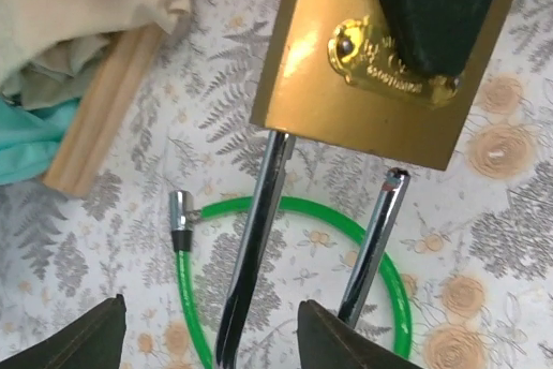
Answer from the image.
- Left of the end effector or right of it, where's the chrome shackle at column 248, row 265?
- right
